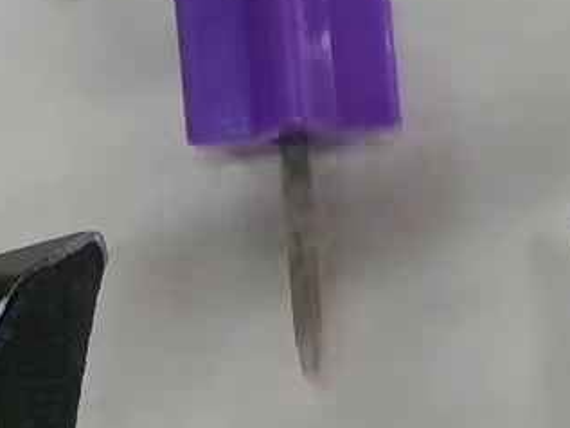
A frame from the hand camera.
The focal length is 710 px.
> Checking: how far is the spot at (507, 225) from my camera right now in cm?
12.0 centimetres.
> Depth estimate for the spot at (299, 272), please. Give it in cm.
12.0 centimetres.
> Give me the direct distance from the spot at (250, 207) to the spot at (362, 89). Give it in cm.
2.9 centimetres.
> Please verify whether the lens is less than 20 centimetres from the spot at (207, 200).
Yes.
